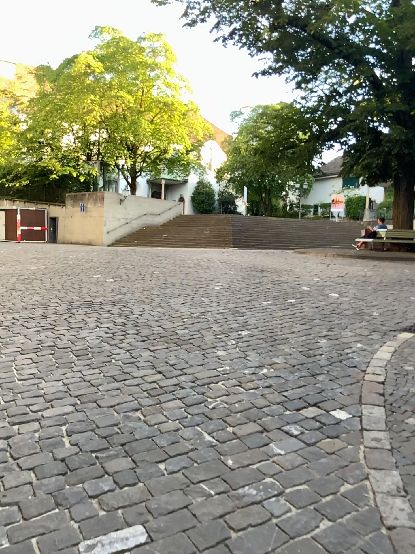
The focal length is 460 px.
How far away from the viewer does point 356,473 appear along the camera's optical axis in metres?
2.39

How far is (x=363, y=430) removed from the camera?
2.85m

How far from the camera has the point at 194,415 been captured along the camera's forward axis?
301 cm

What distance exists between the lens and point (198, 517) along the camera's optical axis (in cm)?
201

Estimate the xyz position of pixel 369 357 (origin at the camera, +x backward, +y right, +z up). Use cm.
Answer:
(-421, 150, -79)

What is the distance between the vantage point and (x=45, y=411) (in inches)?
117

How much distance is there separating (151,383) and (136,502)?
143cm

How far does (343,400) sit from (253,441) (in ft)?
3.04

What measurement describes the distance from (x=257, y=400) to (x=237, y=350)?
1100 millimetres

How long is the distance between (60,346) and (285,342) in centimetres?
220

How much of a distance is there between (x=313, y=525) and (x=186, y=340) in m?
2.76

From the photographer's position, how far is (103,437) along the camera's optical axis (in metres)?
2.67

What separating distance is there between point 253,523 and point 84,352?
2.56 metres

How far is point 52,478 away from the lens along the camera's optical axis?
7.41ft

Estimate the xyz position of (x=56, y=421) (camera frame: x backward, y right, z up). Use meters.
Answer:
(-2.83, -0.93, -0.93)

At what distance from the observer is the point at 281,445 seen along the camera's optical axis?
104 inches

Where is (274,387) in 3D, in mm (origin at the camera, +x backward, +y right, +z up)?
(-3508, 519, -890)

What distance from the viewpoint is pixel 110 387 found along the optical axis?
3398 mm
